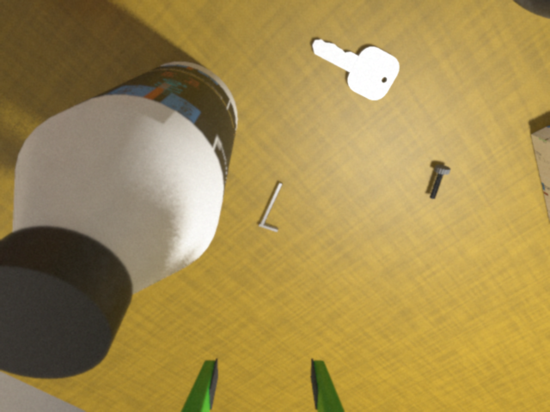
The spot at x=149, y=312 sits 283 mm from the camera.
From the camera's viewpoint, the farther of the spot at x=546, y=335 and the bottle @ x=109, y=205 is the spot at x=546, y=335.
Seen from the camera, the bolt @ x=438, y=178 lies at a depth of 228 mm.
As far as I can tell, the hex key @ x=269, y=209 is 237 mm from the camera.
The photo places the spot at x=469, y=74 at a depth of 203 mm.
The direct distance between the spot at x=546, y=335 and the spot at x=489, y=350 works out to 52 mm.
